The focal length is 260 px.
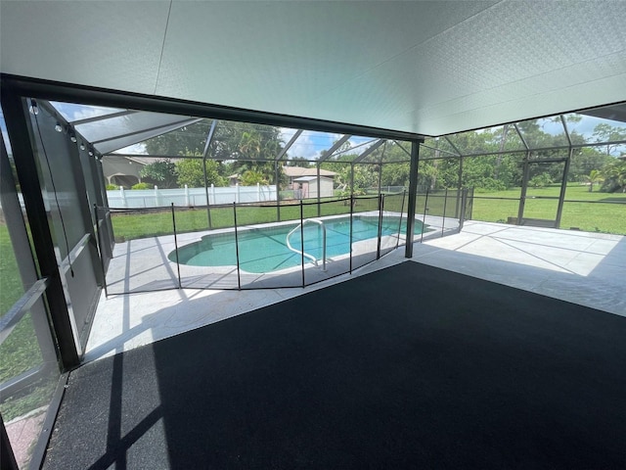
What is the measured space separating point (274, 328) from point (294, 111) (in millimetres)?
2432

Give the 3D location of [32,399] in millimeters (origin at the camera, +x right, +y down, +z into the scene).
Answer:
(-1879, 1105, 1745)

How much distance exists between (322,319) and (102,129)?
4.76 m

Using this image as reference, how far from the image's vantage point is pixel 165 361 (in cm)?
233

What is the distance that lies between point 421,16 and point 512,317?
10.6ft

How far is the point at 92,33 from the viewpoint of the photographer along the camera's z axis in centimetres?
125

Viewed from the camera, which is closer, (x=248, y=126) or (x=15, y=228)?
(x=15, y=228)

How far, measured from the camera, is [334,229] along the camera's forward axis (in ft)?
31.9

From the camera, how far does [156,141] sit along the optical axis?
23.3 ft

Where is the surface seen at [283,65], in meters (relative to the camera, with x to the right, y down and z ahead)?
(-0.20, -1.16, 1.77)

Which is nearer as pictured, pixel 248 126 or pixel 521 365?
pixel 521 365

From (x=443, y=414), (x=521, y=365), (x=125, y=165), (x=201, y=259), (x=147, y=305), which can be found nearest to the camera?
(x=443, y=414)

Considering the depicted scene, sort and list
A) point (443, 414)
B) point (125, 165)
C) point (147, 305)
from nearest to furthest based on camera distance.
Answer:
point (443, 414), point (147, 305), point (125, 165)

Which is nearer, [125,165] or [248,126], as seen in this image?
[248,126]

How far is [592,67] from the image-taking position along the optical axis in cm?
190

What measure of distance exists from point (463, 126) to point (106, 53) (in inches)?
176

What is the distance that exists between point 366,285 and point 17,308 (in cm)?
357

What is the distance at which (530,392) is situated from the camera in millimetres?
1979

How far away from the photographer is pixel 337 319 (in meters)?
3.00

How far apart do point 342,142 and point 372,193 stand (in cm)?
435

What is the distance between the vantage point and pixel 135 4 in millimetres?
1066

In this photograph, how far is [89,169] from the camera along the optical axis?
16.2 feet

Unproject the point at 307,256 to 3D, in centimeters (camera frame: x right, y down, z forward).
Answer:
(-12, 46, 565)
